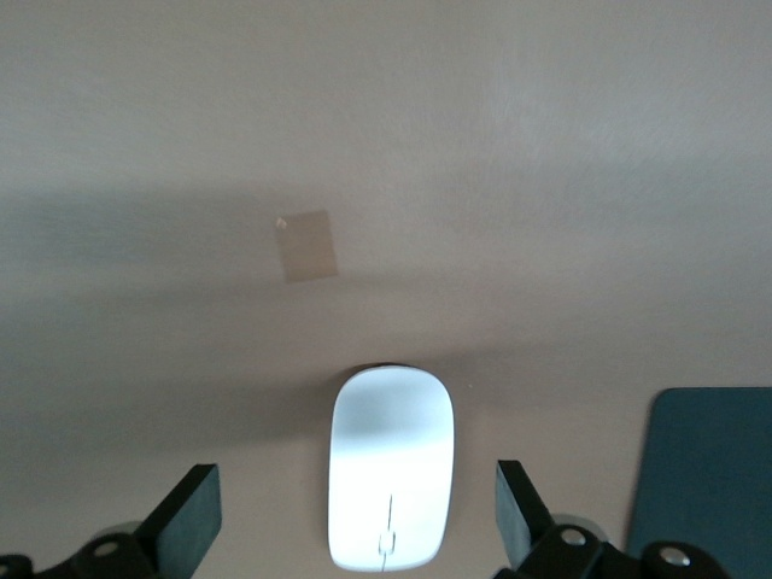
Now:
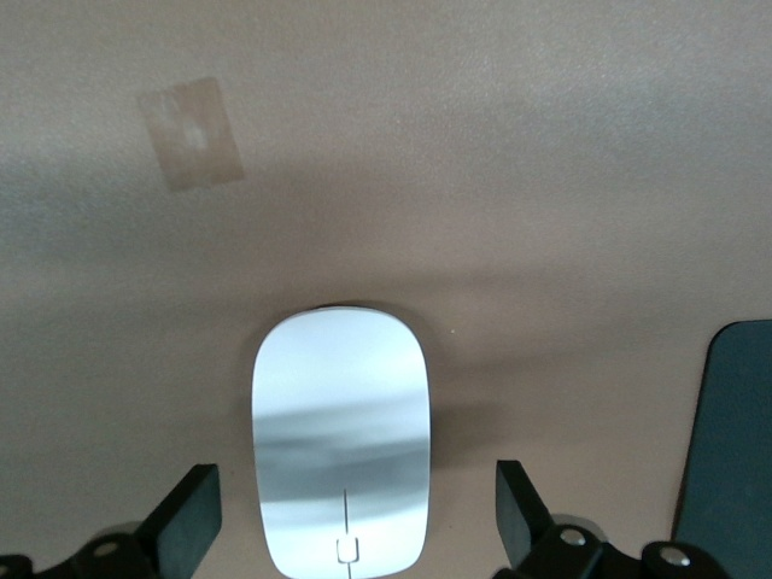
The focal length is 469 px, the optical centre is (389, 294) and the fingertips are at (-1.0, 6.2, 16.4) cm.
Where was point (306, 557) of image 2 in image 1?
[355, 548]
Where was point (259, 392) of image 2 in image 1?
[337, 423]
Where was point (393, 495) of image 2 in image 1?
[424, 503]
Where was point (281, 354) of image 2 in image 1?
[355, 397]
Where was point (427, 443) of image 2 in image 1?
[450, 465]
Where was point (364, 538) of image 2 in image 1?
[400, 534]
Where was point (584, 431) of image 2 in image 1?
[560, 463]
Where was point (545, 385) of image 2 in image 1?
[534, 428]
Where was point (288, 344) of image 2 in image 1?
[361, 390]
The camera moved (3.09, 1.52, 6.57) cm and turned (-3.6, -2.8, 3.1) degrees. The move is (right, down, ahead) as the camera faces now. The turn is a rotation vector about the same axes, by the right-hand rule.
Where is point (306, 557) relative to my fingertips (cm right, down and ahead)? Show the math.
Match in image 1: (355, 548)
Lens distortion: small
With the camera's turn undone = (355, 548) rotated by (3.6, 2.8, -3.1) degrees = (391, 512)
Parallax in x = 391 - 306 = 85 px
Pixels from centre = 391 - 389 = 2 px
Depth = (focal length * move right - pixels from centre * move ahead) / parallax = (469 * 3.09 - 2 * 6.57) / 85 = (1449.21 - 13.14) / 85 = 1436.07 / 85 = 16.9 cm
Right of the camera = (x - centre x) * depth / focal length = (306 - 389) * 16.9 / 469 = -3.0 cm
Down from the camera = (y - centre y) * depth / focal length = (557 - 294) * 16.9 / 469 = 9.5 cm
From the fingertips = (right, down, depth) - fingertips = (-3.0, 9.5, 16.9) - (-1.0, 6.2, 16.4) = (-2.0, 3.3, 0.5) cm
Would closing now pinch that exact spot? no
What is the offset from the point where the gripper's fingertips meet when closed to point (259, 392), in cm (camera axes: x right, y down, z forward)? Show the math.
Match in image 1: (337, 423)
Lens distortion: small
With the camera's turn undone = (337, 423) rotated by (3.6, 2.8, -3.1) degrees = (367, 393)
Parallax in x = 367 - 259 = 108 px
Pixels from centre = 367 - 389 = -22 px
Depth = (focal length * move right - pixels from centre * move ahead) / parallax = (469 * 3.09 - (-22) * 6.57) / 108 = (1449.21 - (-144.54)) / 108 = 1593.75 / 108 = 14.8 cm
Right of the camera = (x - centre x) * depth / focal length = (259 - 389) * 14.8 / 469 = -4.1 cm
Down from the camera = (y - centre y) * depth / focal length = (392 - 294) * 14.8 / 469 = 3.1 cm
From the fingertips = (right, down, depth) - fingertips = (-4.1, 3.1, 14.8) - (-1.0, 6.2, 16.4) = (-3.1, -3.1, -1.6) cm
Would closing now pinch that exact spot? no
